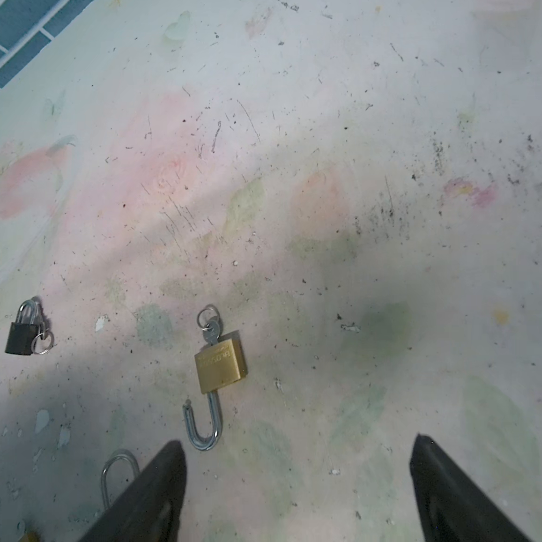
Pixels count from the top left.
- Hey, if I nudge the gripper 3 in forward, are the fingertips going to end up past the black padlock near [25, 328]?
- no
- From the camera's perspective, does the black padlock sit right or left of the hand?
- left
